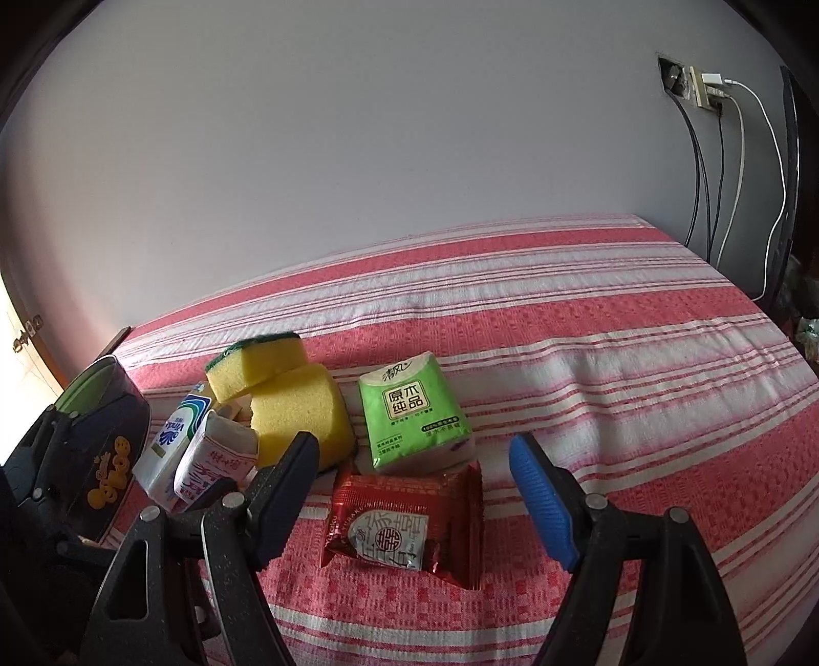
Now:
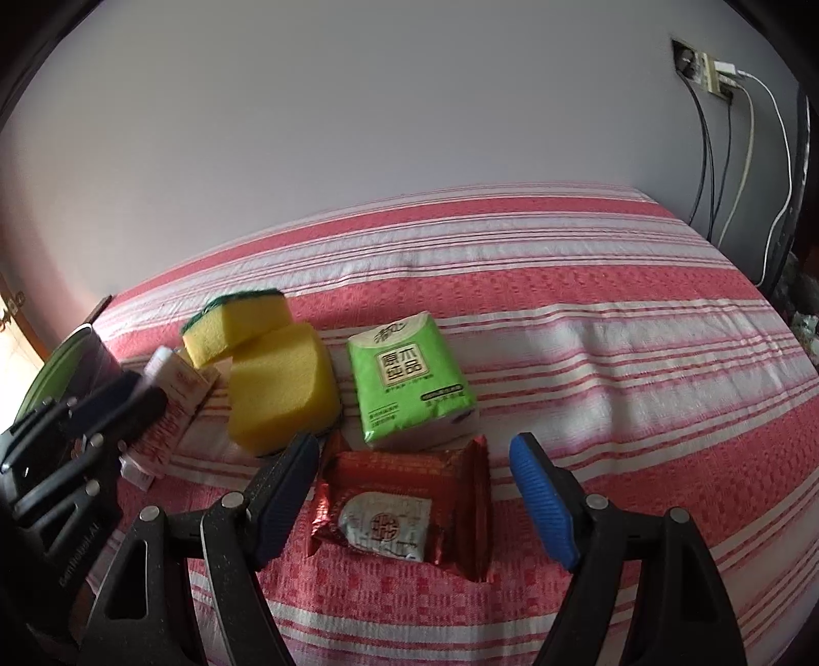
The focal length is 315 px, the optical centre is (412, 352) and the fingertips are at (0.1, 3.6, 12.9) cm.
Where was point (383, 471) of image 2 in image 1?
[388, 491]
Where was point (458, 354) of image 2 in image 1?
[458, 390]
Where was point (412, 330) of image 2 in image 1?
[415, 369]
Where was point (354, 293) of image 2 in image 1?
[365, 334]
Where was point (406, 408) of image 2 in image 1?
[409, 438]
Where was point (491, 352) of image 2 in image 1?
[489, 386]
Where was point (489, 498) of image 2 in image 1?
[482, 516]
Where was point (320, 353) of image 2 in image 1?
[333, 391]
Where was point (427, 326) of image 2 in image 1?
[429, 365]
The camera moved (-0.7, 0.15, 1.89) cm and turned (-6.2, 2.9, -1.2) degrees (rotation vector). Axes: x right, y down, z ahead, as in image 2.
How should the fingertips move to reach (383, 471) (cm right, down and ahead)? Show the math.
Match in image 1: (388, 491)
Lens distortion: too large to triangulate
Depth by eye ≈ 10.4 cm
Right of the camera ≈ -1.0 cm
Down from the camera ≈ 4.1 cm
Offset = (right, down, depth) - fingertips = (-1.0, 4.1, 10.4) - (0.1, 3.6, 12.9) = (-1.1, 0.5, -2.5) cm
Would the fingertips close on that exact spot? maybe
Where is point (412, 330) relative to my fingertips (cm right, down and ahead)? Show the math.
Match in image 1: (415, 369)
Lens distortion: small
Without the rotation = (415, 369) rotated by (6.2, -2.9, 1.2) degrees = (399, 335)
Disparity in x = 399 - 412 = -13 px
Pixels from centre = 399 - 412 = -13 px
Depth = (focal length × move right - pixels from centre × move ahead) / disparity = (315 × (-0.7) - (-13) × 1.89) / (-13) = (-220.5 - (-24.57)) / (-13) = -195.93 / (-13) = 15.1 cm
Right of the camera = (x - centre x) × depth / focal length = (412 - 412) × 15.1 / 315 = 0.0 cm
Down from the camera = (y - centre y) × depth / focal length = (330 - 352) × 15.1 / 315 = -1.1 cm
Offset = (right, down, depth) - fingertips = (0.0, -1.1, 15.1) - (0.1, 3.6, 12.9) = (-0.1, -4.7, 2.2) cm
Would the fingertips close on that exact spot? no
